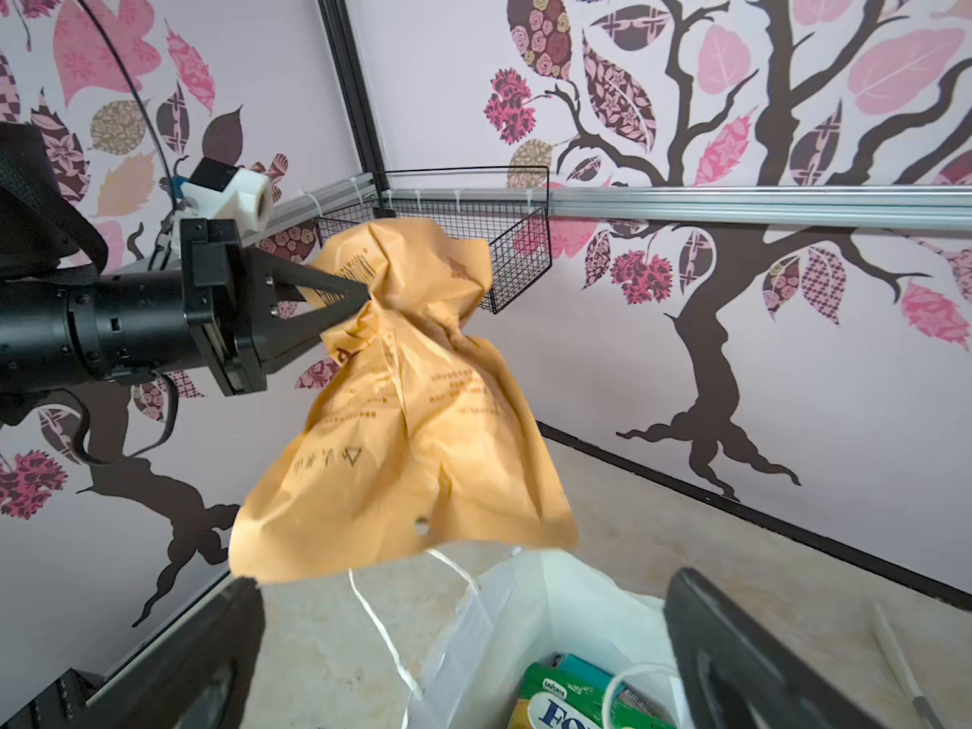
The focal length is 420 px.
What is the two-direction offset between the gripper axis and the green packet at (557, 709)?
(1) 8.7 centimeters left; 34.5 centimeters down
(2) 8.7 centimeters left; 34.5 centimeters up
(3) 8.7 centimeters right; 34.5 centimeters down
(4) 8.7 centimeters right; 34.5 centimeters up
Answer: 3
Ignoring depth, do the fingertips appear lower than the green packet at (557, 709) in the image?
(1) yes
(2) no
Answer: 2
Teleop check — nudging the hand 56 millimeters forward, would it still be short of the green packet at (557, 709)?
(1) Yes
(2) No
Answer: 1
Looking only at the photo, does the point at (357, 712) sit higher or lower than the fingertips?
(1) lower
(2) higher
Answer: 1
